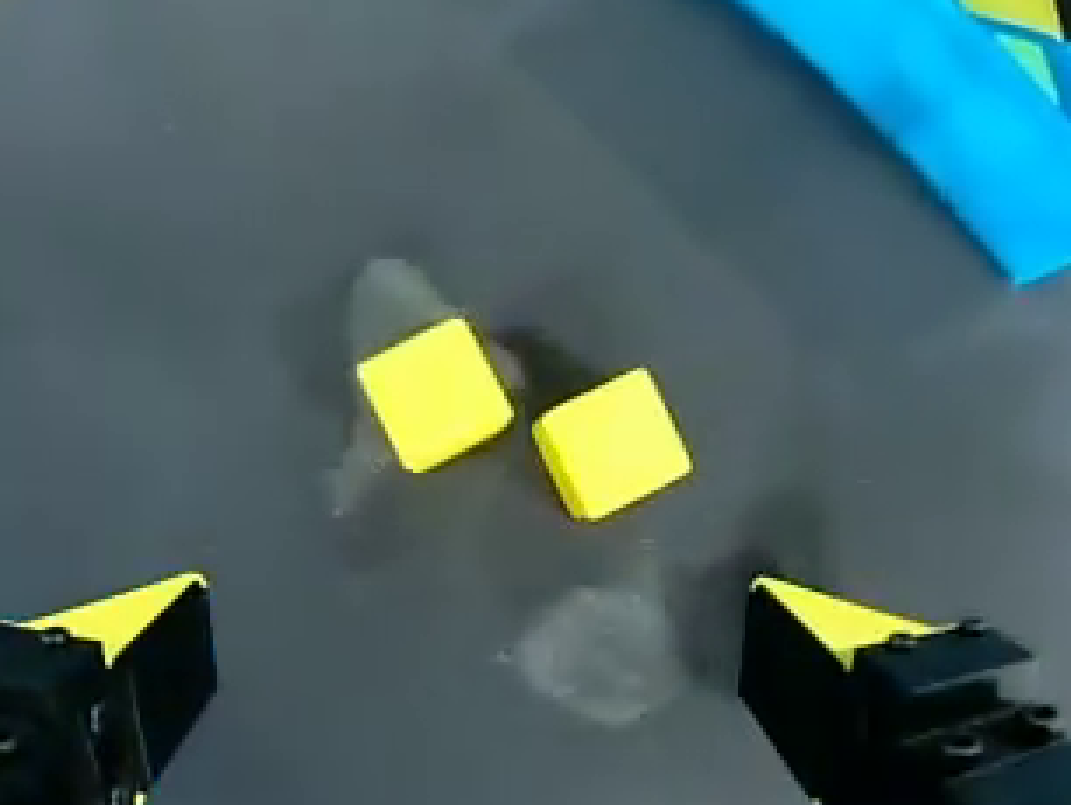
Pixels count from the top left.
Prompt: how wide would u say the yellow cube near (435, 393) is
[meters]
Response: ~0.031 meters

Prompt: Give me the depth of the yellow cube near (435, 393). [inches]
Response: ~7.3 inches

